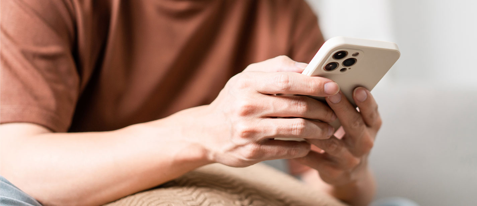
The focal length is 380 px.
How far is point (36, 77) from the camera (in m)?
0.54
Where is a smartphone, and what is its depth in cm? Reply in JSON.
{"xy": [352, 64], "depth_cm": 41.0}
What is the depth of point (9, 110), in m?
0.51
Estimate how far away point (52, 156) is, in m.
0.50
